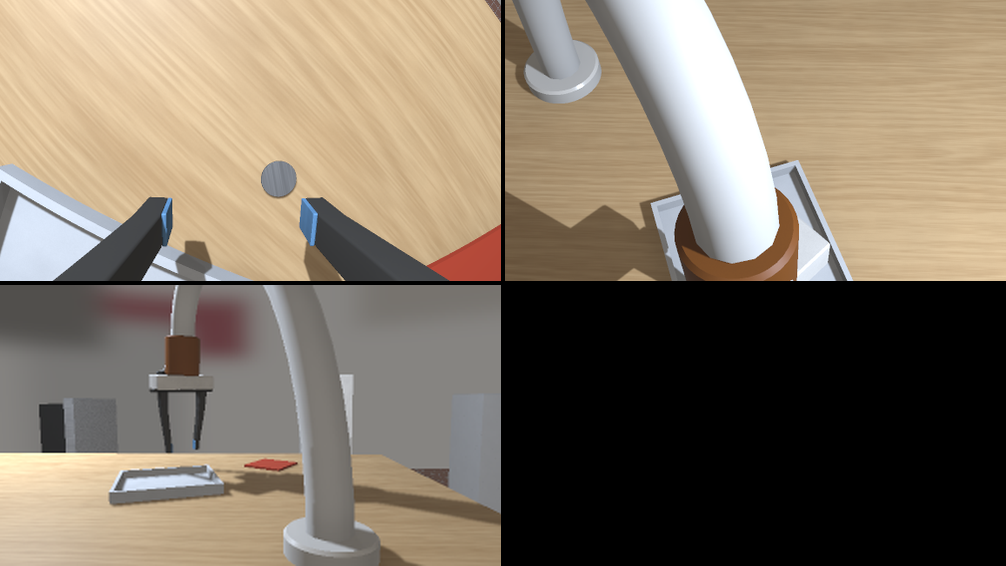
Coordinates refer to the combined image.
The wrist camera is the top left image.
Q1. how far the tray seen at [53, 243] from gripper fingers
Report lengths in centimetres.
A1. 11.1 centimeters.

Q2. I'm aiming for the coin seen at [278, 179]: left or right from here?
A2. Right.

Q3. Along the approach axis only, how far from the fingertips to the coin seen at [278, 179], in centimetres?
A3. 4.1 centimeters.

